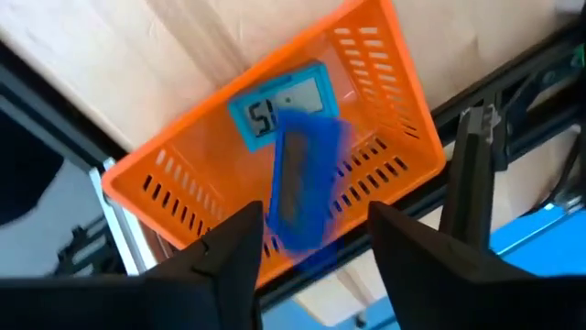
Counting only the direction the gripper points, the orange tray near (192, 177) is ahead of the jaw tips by 0.080 meters.
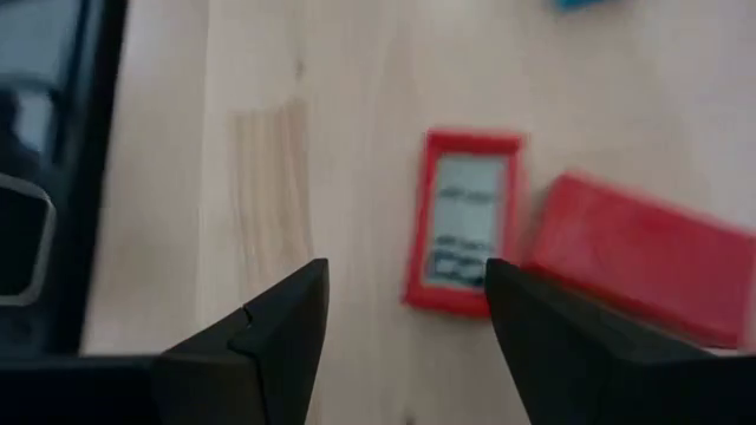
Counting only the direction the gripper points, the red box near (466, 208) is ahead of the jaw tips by 0.028 meters.
